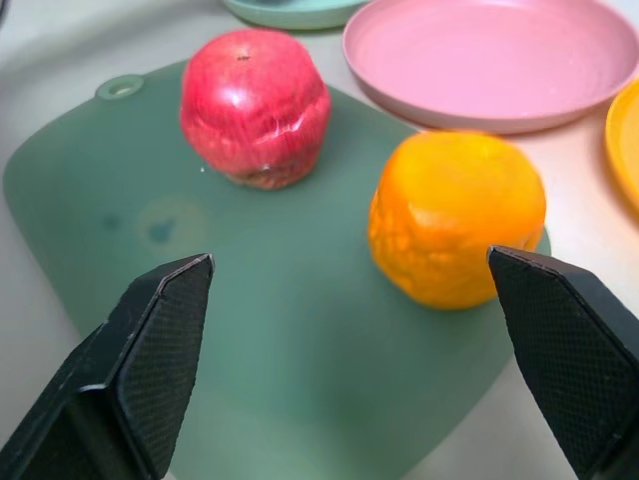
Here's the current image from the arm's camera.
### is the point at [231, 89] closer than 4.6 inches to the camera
No

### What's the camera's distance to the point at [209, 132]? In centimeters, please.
I'd estimate 18.3 centimeters.

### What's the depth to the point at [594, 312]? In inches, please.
Estimated at 2.6 inches.

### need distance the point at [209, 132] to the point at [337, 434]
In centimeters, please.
The distance is about 14.0 centimeters.

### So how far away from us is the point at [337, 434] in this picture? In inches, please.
It's about 5.7 inches away.

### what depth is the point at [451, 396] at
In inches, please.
5.9 inches or so.

